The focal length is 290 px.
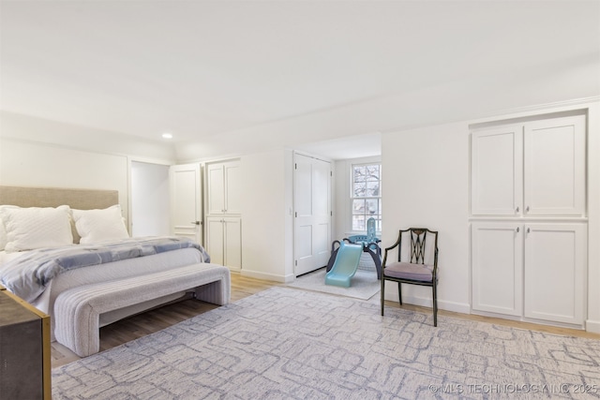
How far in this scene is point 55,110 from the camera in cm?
346

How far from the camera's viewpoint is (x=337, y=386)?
1.79 m

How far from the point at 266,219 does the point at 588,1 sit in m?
3.77

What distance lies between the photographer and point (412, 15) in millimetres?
1798

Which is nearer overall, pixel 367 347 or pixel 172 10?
pixel 172 10

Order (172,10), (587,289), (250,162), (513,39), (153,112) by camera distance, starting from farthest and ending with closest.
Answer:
(250,162) → (153,112) → (587,289) → (513,39) → (172,10)

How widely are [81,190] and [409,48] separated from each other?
454 centimetres

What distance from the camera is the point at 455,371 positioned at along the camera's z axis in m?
1.93

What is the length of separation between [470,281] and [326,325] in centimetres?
155

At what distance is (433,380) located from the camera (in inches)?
72.2

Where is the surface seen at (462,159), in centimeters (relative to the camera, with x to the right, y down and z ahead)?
(167, -41, 296)

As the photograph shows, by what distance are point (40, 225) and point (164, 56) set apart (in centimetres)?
254

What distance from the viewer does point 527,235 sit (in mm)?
2715

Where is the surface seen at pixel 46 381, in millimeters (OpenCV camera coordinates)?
(-986, 707, 1124)

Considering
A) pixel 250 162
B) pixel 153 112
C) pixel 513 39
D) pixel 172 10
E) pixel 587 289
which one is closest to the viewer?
pixel 172 10

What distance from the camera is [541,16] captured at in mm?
1826

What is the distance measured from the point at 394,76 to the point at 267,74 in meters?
1.16

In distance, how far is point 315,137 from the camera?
153 inches

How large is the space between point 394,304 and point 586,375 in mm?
1581

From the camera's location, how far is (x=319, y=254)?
200 inches

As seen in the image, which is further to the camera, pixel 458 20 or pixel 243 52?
pixel 243 52

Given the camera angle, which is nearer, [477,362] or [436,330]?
[477,362]

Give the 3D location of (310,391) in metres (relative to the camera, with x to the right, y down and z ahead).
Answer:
(0.07, 1.16, 1.75)
